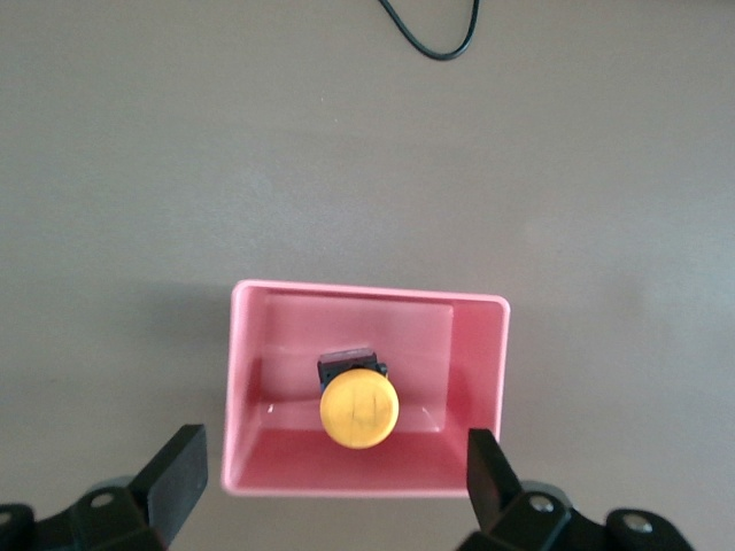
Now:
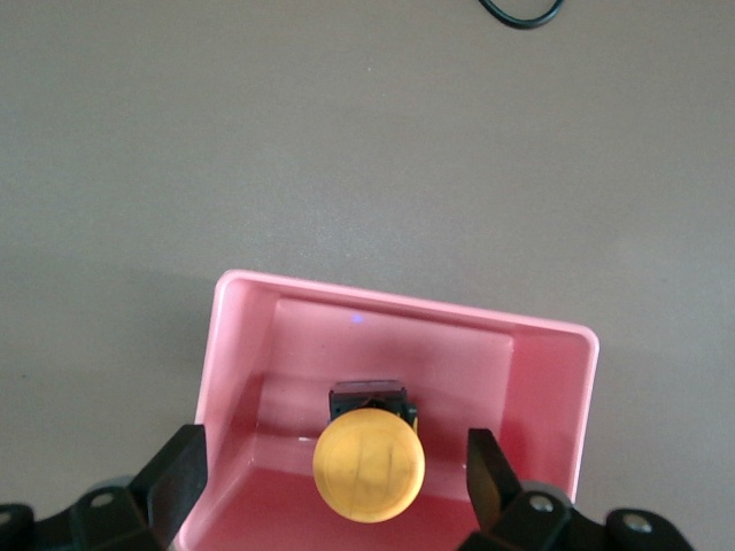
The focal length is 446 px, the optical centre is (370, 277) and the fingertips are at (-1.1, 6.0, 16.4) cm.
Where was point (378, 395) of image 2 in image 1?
[357, 360]
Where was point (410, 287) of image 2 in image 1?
[370, 275]
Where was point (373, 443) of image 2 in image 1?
[362, 392]
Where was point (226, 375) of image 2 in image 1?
[242, 360]
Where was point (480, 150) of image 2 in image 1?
[416, 161]
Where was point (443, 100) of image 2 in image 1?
[384, 122]
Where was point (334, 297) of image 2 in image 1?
[317, 291]
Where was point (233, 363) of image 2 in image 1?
[245, 350]
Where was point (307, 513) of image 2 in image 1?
[309, 455]
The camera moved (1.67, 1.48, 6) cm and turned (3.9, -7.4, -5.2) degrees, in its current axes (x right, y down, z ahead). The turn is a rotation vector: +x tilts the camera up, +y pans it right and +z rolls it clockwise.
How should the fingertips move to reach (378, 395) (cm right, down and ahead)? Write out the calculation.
Match in image 1: (357, 360)
Lens distortion: small
With the camera's turn undone = (357, 360) rotated by (-3.9, 7.4, 5.2) degrees = (406, 393)
Shift in x = 406 - 378 = 28 px
Pixels from centre = 406 - 370 = 36 px
Depth = (focal length * move right - pixels from centre * move ahead) / shift = (446 * 1.67 - 36 * 6) / 28 = (744.82 - 216) / 28 = 528.82 / 28 = 18.9 cm
Right of the camera = (x - centre x) * depth / focal length = (378 - 370) * 18.9 / 446 = 0.3 cm
Down from the camera = (y - centre y) * depth / focal length = (395 - 277) * 18.9 / 446 = 5.0 cm
Offset = (right, down, depth) - fingertips = (0.3, 5.0, 18.9) - (-1.1, 6.0, 16.4) = (1.4, -1.0, 2.5) cm
Would closing now pinch that exact spot? no
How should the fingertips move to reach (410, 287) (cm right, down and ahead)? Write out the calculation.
Match in image 1: (370, 275)
Lens distortion: small
With the camera's turn undone = (370, 275) rotated by (-3.9, 7.4, 5.2) degrees = (427, 308)
Shift in y = 308 - 287 = 21 px
Pixels from centre = 308 - 277 = 31 px
Depth = (focal length * move down - pixels from centre * move ahead) / shift = (446 * 1.48 - 31 * 6) / 21 = (660.08 - 186) / 21 = 474.08 / 21 = 22.6 cm
Right of the camera = (x - centre x) * depth / focal length = (410 - 370) * 22.6 / 446 = 2.0 cm
Down from the camera = (y - centre y) * depth / focal length = (287 - 277) * 22.6 / 446 = 0.5 cm
Offset = (right, down, depth) - fingertips = (2.0, 0.5, 22.6) - (-1.1, 6.0, 16.4) = (3.1, -5.5, 6.2) cm
Would closing now pinch that exact spot? no
